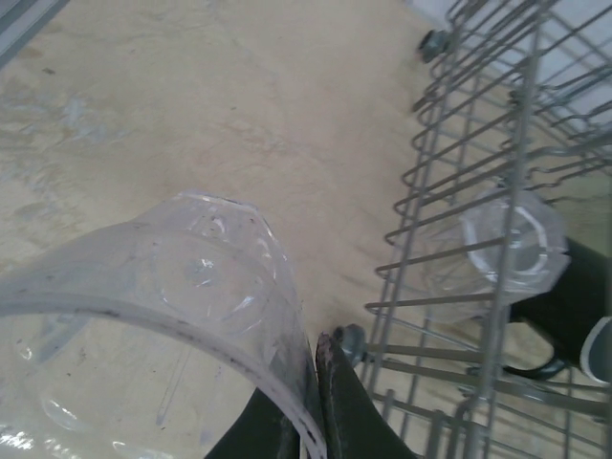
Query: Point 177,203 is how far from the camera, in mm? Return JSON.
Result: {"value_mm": 276}
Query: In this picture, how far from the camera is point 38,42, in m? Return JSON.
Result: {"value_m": 0.273}
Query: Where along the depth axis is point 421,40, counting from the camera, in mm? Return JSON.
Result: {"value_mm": 433}
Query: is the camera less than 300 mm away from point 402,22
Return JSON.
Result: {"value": false}
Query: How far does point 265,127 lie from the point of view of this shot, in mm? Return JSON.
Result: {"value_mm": 326}
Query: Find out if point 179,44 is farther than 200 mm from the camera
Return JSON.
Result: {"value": true}
